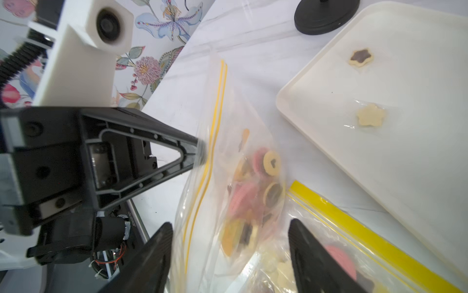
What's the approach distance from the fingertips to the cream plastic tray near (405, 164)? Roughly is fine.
100 mm
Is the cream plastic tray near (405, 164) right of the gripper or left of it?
Right
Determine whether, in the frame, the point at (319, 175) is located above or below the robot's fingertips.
Above
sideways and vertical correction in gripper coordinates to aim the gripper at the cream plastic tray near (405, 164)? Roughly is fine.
207 mm to the right, then 22 mm down
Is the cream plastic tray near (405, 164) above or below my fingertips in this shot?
Above
